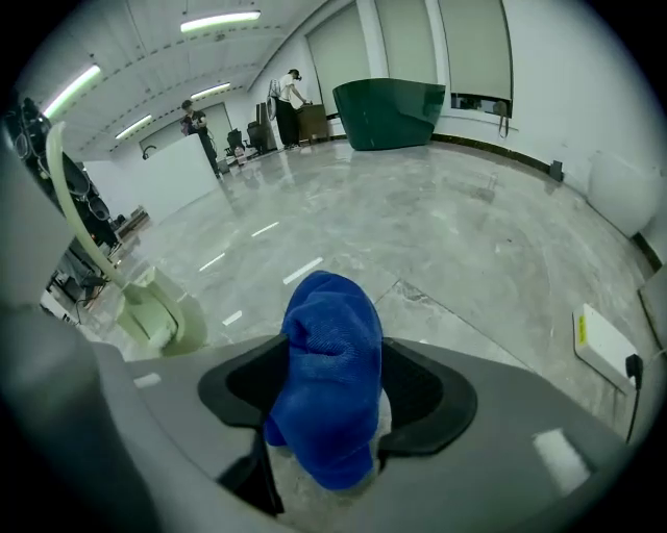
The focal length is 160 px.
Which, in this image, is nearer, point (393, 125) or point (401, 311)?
point (401, 311)

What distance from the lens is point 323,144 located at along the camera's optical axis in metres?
2.383

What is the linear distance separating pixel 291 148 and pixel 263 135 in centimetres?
261.8

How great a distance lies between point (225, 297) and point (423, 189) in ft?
1.873

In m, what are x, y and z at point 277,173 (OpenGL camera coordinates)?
(-0.379, 0.577, -0.955)

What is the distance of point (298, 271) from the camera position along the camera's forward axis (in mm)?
259

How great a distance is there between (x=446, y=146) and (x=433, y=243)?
1.721m

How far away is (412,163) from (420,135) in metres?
0.827

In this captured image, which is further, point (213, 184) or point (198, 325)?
point (213, 184)

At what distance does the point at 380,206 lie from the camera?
0.378m

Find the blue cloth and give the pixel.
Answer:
[328, 343]

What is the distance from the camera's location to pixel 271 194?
61.2cm

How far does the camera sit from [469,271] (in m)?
0.200

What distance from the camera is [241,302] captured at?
22.9 centimetres

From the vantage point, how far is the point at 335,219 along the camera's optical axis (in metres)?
0.364

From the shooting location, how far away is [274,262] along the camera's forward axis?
286 mm

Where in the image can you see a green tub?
(392, 109)

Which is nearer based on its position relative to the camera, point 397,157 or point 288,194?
point 288,194

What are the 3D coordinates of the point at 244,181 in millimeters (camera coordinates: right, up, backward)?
(-688, 595, -1049)
